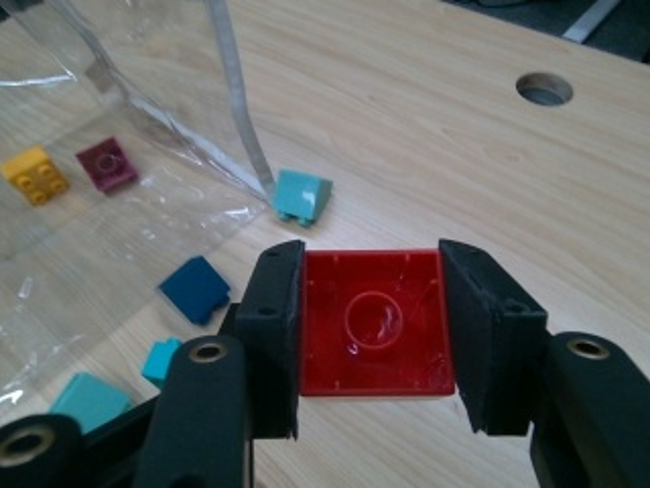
<question>Give me the direct distance from the red brick at (374,318) to point (228,57). Measure in centimetres.</question>
<answer>My estimate is 19 centimeters.</answer>
<question>How much distance separates the camera from the red brick at (374,318) (centimetres)?</question>
<answer>Looks like 10 centimeters.</answer>
<question>Find the distance between point (354,92) and the camera. Measure in centimetres.</question>
<answer>Around 40 centimeters.</answer>
<question>Is it the case that point (626,226) lies farther from the camera than point (228,57)? Answer yes or no.</question>
<answer>yes</answer>
<question>how far between point (516,442) and point (632,220)
Measure in centimetres.</question>
<answer>~18 centimeters</answer>
<question>Next, the distance between point (354,92) and point (626,226). Measure in centimetres.</question>
<answer>Roughly 24 centimeters.</answer>
<question>Say which is nearer to the lens: point (72,96) or point (516,442).</question>
<answer>I'd say point (516,442).</answer>
<question>Need to know the nearer one: point (632,220) or point (573,106).</question>
<answer>The nearer one is point (632,220).</answer>
